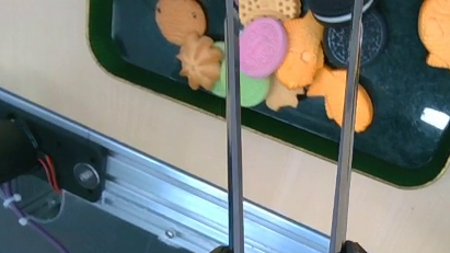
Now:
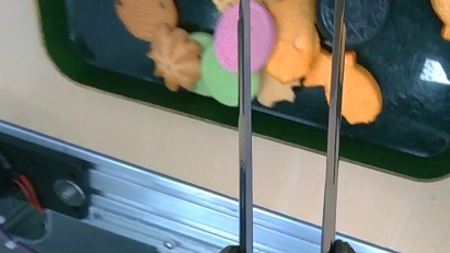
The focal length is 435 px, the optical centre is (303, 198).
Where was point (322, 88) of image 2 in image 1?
[322, 98]
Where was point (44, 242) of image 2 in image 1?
[54, 222]
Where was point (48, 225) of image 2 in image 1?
[61, 205]
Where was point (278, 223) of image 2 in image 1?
[272, 222]
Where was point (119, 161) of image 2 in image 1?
[137, 151]
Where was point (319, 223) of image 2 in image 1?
[310, 225]
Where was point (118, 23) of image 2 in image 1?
[155, 27]
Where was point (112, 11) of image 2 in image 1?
[151, 17]
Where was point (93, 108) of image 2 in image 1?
[121, 100]
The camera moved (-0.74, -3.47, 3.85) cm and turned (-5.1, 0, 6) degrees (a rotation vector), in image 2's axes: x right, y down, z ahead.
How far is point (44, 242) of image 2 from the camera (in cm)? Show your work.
Match in image 1: (54, 222)
Lens distortion: small
With the camera's turn undone = (54, 222) rotated by (5.1, 0, -6) degrees = (57, 209)
Shift in y = 209 − 242 = -33 px
Pixels from centre = 209 − 198 = 11 px
Depth = (focal length × move down − pixels from centre × move ahead) ÷ shift = (435 × (-3.47) − 11 × 3.85) ÷ (-33) = (-1509.45 − 42.35) ÷ (-33) = -1551.8 ÷ (-33) = 47.0 cm
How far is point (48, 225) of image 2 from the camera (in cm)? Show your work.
Match in image 1: (61, 205)
Lens distortion: small
With the camera's turn undone = (61, 205) rotated by (5.1, 0, -6) degrees = (61, 192)
Shift in y = 192 − 225 = -33 px
Pixels from centre = 192 − 198 = -6 px
Depth = (focal length × move down − pixels from centre × move ahead) ÷ shift = (435 × (-3.47) − (-6) × 3.85) ÷ (-33) = (-1509.45 − (-23.1)) ÷ (-33) = -1486.35 ÷ (-33) = 45.0 cm
